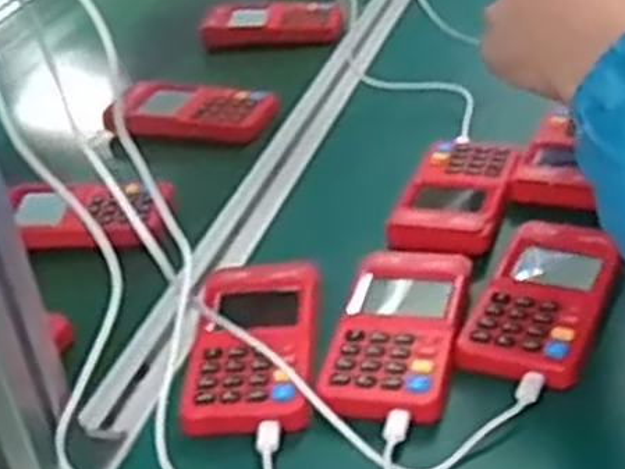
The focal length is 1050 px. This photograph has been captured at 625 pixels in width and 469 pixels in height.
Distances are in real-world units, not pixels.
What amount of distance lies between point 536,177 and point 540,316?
178 mm

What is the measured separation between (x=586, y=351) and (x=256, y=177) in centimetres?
33.2

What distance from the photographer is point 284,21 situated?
1.10 m

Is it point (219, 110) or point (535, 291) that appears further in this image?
point (219, 110)

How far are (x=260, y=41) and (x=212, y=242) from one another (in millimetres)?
389

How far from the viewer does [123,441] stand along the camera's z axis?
0.57 m

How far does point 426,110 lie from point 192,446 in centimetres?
43.7

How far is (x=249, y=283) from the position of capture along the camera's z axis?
2.153 ft

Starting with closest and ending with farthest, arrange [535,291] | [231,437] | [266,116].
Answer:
[231,437] → [535,291] → [266,116]

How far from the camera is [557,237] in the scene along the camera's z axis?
66.8cm

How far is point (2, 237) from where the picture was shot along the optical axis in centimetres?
45.6

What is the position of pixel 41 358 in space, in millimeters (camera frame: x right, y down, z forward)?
(-126, 58, 492)

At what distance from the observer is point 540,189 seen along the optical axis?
74.3 centimetres

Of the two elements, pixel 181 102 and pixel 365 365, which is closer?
pixel 365 365

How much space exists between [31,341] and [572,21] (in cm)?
32.1

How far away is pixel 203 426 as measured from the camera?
56.7 centimetres

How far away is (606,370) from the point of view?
1.909 ft

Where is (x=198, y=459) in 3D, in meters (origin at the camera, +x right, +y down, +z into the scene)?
(-0.060, 0.118, 0.546)

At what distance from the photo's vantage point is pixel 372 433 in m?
0.54

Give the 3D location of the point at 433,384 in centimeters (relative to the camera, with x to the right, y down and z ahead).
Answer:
(6.5, 8.0, 55.9)

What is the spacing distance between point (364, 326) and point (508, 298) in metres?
0.09

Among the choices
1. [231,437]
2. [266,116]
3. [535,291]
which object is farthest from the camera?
[266,116]

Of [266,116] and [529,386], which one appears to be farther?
[266,116]
